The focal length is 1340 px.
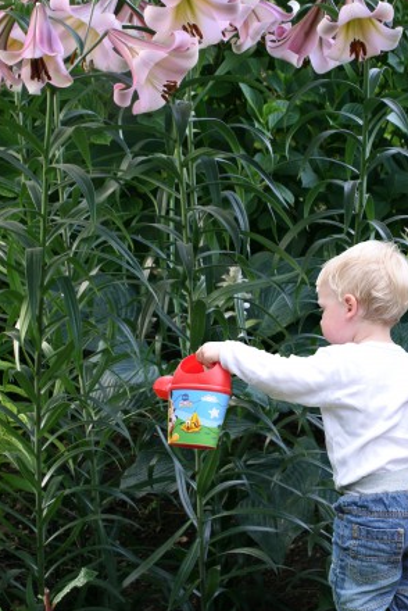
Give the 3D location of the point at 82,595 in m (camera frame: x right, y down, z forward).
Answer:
(-0.27, 0.64, 3.00)

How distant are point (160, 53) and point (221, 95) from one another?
1792 millimetres

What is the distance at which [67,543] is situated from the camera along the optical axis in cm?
286

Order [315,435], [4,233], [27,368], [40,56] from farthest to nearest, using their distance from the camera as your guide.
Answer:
[315,435], [4,233], [27,368], [40,56]

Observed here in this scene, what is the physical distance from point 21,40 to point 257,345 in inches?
38.5

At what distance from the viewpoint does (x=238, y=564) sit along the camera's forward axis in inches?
121

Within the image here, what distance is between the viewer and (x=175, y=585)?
8.88 ft

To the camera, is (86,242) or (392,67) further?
(392,67)

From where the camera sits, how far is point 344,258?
242 centimetres

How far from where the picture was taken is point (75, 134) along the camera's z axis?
2.59m

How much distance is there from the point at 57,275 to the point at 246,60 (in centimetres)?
166

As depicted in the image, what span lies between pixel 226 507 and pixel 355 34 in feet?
3.71

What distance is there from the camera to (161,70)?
7.86ft

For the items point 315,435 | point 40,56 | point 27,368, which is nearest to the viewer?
point 40,56

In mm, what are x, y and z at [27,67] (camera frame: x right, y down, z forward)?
(-308, -414, 2320)

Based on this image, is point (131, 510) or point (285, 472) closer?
point (285, 472)

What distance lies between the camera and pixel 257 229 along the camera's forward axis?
13.6ft

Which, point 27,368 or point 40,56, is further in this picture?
point 27,368

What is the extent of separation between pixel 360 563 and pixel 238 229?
662 millimetres

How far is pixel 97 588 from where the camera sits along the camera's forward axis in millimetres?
3130

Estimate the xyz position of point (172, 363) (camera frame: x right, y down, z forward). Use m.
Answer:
(-0.07, 0.13, 3.07)

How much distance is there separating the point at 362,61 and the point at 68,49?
0.86 meters

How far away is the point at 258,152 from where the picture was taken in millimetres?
4170
